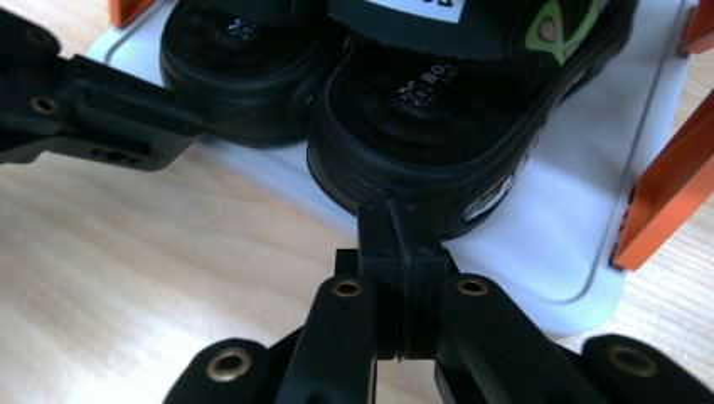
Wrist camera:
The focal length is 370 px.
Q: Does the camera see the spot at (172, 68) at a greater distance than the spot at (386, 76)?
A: Yep
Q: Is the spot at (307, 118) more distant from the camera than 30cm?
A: Nope
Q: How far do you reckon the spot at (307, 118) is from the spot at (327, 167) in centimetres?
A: 4.5cm
